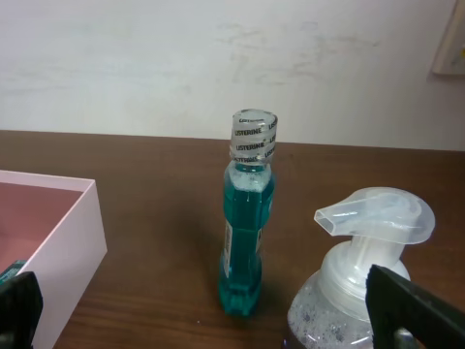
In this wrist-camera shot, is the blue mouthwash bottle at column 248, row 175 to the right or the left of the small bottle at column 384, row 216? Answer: left
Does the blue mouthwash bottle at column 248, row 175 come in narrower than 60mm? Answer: yes
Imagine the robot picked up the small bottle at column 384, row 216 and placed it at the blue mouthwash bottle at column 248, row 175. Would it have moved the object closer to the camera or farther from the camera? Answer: farther
